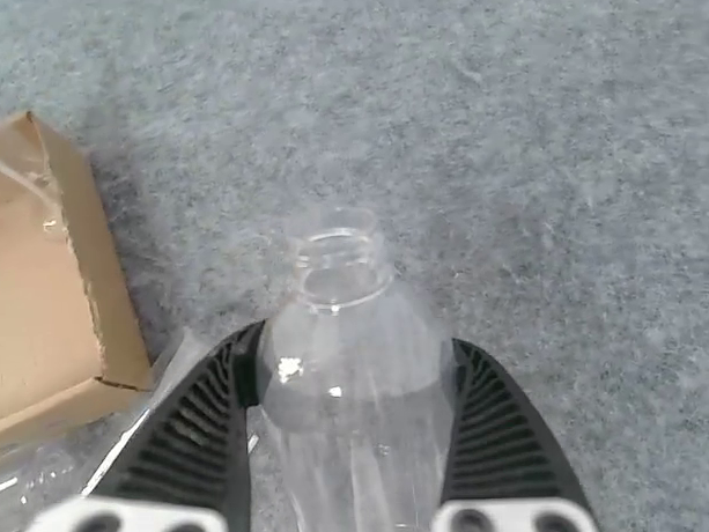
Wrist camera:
Operator: Compute the depth of point (562, 142) in camera coordinates. Tell me briefly.
Robot: About 29.6 cm.
Operator: distance camera point (626, 159)
Tell me briefly.
Robot: About 28.7 cm from the camera.
Operator: How far into the scene is point (501, 475), counting from the camera? Tell me briefly.
Robot: 8.7 cm or so.
Operator: Estimate the camera's range to point (517, 169). Tell me briefly.
Robot: I'd estimate 29.4 cm.
